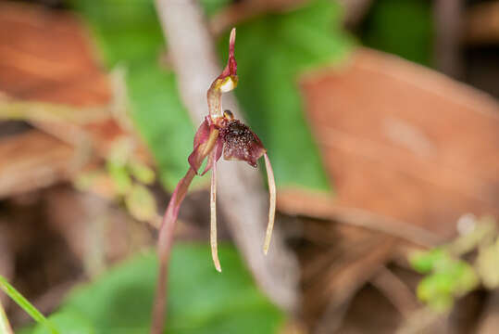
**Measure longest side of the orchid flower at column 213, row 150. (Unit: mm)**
Around 22 millimetres

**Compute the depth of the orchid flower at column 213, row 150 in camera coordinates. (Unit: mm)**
Around 80 millimetres

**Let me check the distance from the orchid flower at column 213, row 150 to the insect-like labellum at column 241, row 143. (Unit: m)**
Around 0.003 metres

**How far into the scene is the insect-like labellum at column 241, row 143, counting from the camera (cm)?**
Around 7.9 centimetres

